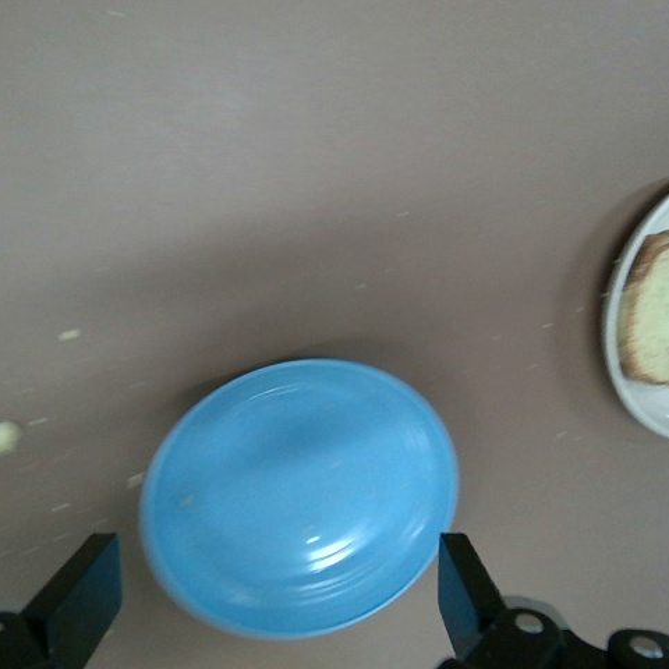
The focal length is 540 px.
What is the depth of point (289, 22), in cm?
28.9
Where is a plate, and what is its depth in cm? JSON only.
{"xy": [303, 488], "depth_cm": 35.9}
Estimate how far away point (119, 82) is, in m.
0.282
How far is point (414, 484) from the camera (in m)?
0.369
